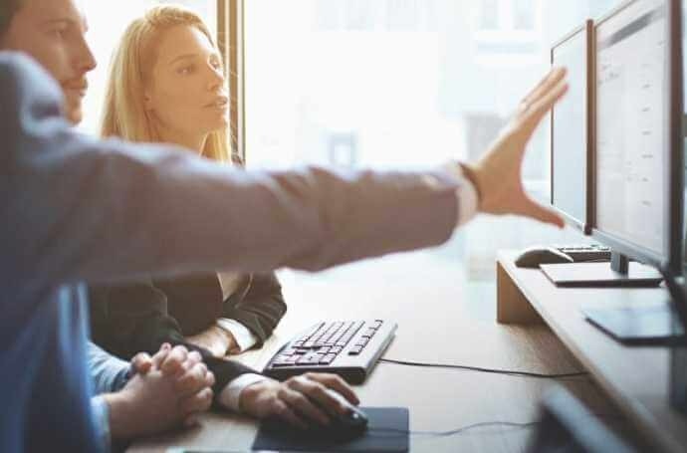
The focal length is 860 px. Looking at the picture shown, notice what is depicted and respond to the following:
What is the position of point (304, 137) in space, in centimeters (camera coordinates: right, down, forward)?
(-14, -32, 316)

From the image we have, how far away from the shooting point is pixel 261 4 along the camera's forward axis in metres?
2.95

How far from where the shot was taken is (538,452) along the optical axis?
2.88ft

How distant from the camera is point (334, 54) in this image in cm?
296

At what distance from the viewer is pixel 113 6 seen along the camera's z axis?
2.30 metres

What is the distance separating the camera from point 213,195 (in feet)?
2.16

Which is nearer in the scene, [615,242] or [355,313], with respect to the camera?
[615,242]

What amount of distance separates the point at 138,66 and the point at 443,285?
1.04 metres

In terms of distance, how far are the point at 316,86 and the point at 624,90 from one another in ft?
5.88

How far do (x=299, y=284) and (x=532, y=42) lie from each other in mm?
1197

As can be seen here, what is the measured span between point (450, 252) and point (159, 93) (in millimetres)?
1764

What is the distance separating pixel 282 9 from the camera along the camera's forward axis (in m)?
2.96

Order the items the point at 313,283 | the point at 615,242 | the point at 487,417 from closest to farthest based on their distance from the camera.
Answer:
the point at 487,417, the point at 615,242, the point at 313,283

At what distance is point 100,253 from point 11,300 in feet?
0.30

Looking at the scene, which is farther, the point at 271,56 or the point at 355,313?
the point at 271,56

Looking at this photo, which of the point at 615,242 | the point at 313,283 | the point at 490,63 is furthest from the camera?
the point at 490,63

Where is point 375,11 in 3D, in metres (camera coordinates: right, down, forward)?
(0.11, -0.73, 2.94)

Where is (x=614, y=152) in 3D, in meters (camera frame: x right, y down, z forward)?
(0.43, -0.12, 1.36)

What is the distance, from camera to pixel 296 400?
3.57ft

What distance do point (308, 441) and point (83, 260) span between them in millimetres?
473

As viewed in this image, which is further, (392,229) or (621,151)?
(621,151)

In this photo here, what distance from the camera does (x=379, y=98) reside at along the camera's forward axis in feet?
9.75

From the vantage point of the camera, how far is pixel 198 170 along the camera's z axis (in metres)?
0.67
